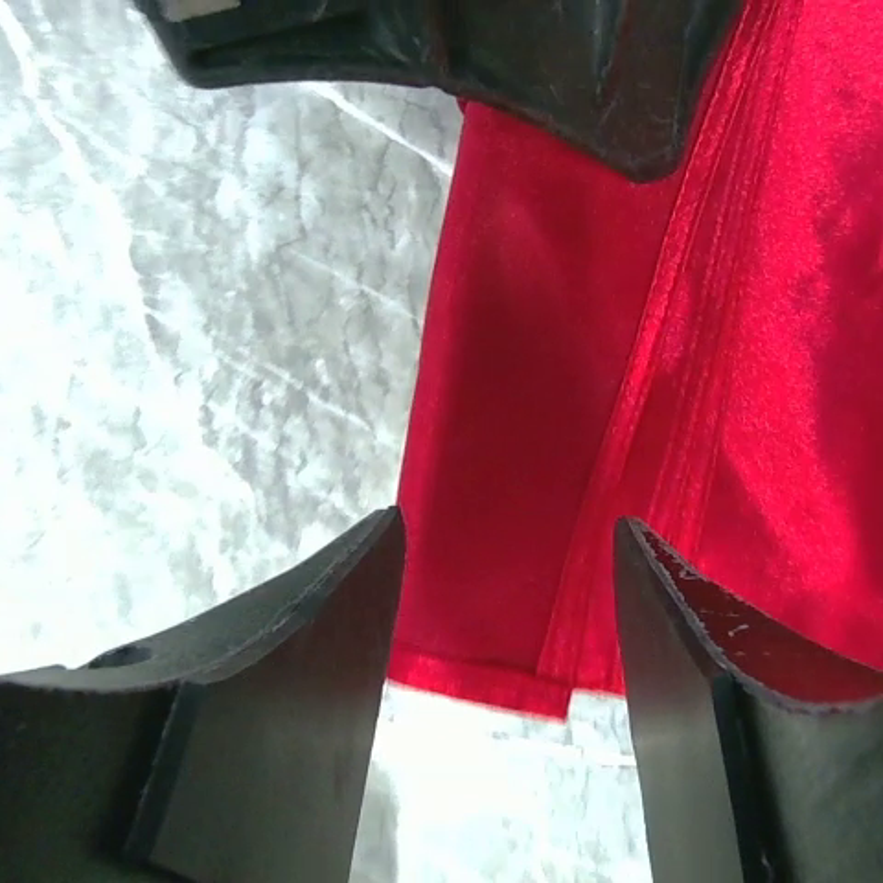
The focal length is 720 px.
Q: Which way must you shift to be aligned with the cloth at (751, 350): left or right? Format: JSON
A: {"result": "right"}
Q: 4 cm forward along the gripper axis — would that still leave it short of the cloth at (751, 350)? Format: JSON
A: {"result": true}
